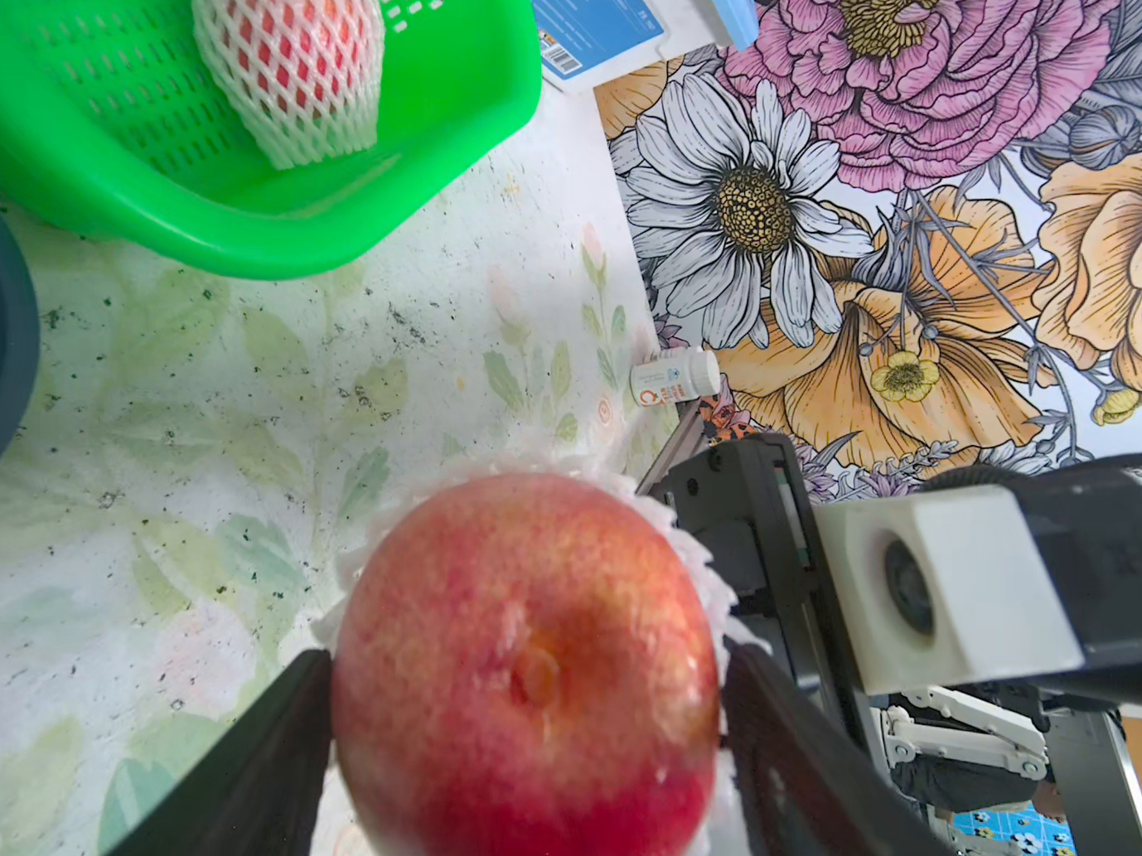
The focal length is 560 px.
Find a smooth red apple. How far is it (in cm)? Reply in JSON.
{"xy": [529, 687], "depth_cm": 7.8}
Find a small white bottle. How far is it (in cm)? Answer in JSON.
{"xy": [679, 376], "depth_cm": 55.2}
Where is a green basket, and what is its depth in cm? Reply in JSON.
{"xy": [142, 166], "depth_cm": 12.0}
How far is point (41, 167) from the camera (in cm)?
10.8
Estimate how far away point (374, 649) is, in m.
0.081
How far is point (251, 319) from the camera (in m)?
0.239
